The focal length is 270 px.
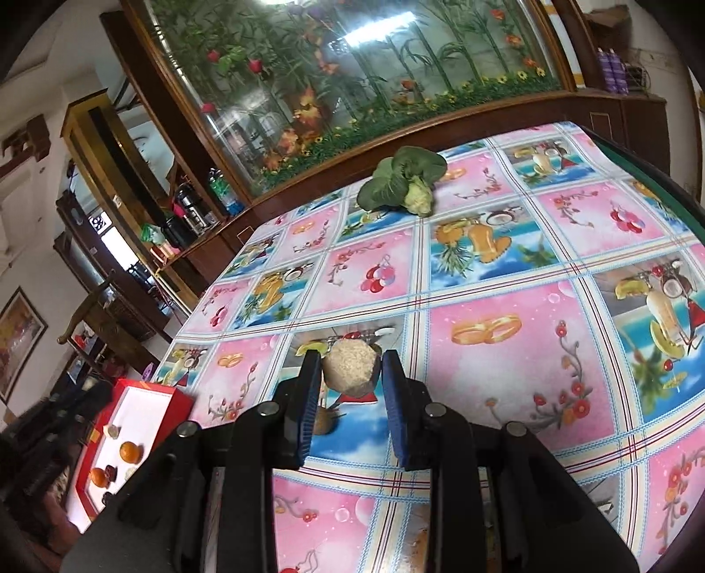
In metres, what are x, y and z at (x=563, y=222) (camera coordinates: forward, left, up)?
(0.207, -0.219, 0.070)

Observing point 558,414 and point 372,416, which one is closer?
point 558,414

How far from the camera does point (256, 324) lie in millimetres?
343

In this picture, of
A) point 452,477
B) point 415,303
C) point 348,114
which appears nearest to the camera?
point 452,477

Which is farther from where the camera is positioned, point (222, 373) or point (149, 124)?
point (149, 124)

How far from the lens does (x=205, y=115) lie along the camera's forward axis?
1.129 metres

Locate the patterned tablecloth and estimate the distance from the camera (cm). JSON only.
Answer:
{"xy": [485, 375], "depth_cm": 15.5}

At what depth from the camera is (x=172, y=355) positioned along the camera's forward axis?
38.7cm

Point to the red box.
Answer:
(132, 423)

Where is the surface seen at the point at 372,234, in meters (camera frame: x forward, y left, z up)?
(0.373, -0.032, 0.079)

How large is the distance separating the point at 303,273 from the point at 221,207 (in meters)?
1.406

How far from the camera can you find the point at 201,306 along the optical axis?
0.482 metres

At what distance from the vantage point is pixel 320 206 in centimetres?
53.1

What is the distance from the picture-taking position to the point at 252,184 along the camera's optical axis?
1.407 m

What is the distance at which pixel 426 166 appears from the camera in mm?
339

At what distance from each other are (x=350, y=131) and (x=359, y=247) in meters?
1.048

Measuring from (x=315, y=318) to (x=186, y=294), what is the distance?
216.4cm

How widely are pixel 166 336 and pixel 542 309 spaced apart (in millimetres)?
1433

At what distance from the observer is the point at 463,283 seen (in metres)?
0.223
